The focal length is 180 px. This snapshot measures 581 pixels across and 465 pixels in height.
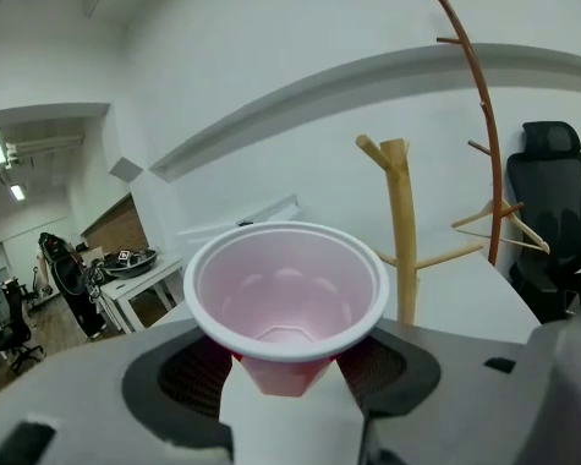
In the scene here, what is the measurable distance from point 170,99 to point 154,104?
0.705 ft

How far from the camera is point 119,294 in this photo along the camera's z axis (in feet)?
2.678

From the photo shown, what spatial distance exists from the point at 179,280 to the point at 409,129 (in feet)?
6.506

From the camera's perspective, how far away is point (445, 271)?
16.61 inches

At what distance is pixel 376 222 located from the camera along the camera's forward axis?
0.871m

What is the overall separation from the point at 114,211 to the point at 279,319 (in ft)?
11.097

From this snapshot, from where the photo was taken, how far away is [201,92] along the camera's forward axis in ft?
2.714

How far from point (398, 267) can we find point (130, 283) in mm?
1384

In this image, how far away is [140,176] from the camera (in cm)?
124.8

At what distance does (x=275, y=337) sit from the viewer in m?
0.102

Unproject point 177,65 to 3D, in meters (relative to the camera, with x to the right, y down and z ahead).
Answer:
(-0.723, -1.082, 0.806)

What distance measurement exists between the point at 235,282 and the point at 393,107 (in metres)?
0.953

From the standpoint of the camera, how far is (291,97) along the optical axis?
79.5 centimetres

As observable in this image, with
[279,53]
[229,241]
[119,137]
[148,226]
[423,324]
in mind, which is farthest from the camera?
[148,226]

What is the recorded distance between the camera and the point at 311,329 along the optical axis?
10.2 centimetres

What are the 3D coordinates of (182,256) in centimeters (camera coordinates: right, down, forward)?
(-36.9, 8.6, 57.6)

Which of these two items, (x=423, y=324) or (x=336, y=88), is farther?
(x=336, y=88)

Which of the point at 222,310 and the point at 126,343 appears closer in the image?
the point at 126,343

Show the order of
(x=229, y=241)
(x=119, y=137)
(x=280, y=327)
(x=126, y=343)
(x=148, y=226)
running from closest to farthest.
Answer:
1. (x=126, y=343)
2. (x=229, y=241)
3. (x=280, y=327)
4. (x=119, y=137)
5. (x=148, y=226)

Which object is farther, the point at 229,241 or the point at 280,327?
the point at 280,327

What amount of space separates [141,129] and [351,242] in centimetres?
183.4

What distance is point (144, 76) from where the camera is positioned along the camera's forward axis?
92.7cm

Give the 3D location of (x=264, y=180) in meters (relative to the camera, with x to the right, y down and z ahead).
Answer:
(-0.147, -0.300, 1.027)
